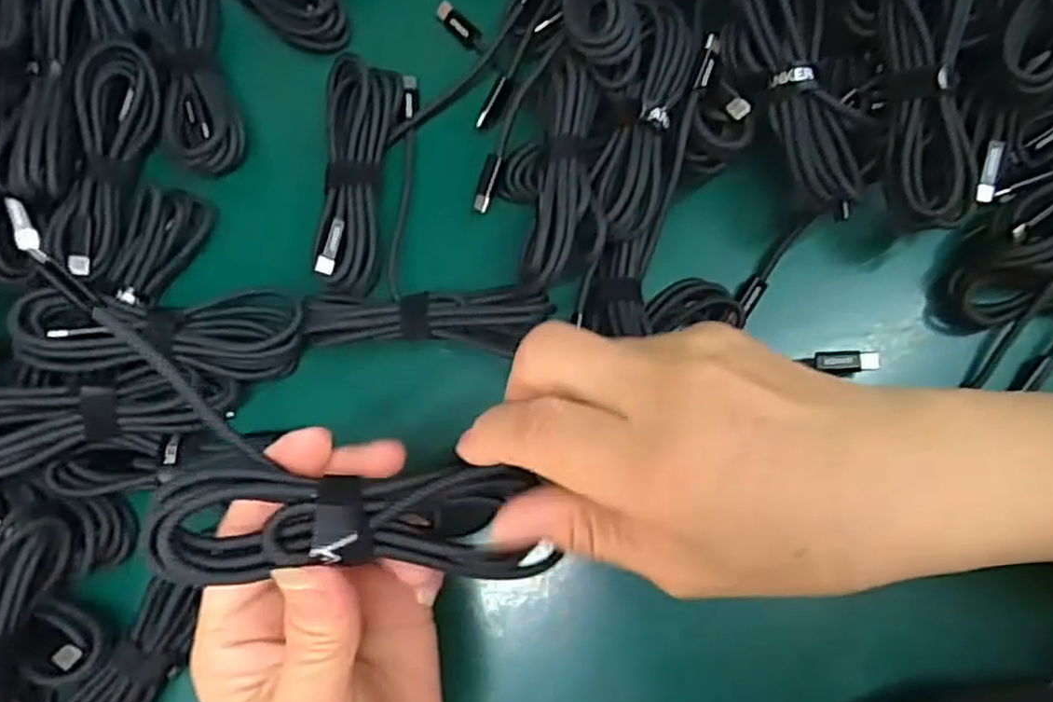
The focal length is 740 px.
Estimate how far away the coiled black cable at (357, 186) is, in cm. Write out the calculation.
Edge pixels: (363, 60), (344, 294)
Real size: about 10.8 cm
Apparent size = sqrt((363 - 344)^2 + (294 - 60)^2) = 235 px
Distance = focal length * real size / apparent size = 740 * 10.8 / 235 = 34.0 cm
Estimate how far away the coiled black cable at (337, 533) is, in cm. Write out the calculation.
Edge pixels: (147, 554), (561, 554)
Real size: about 11.6 cm
Apparent size = 561 - 147 = 414 px
Distance = focal length * real size / apparent size = 740 * 11.6 / 414 = 20.7 cm
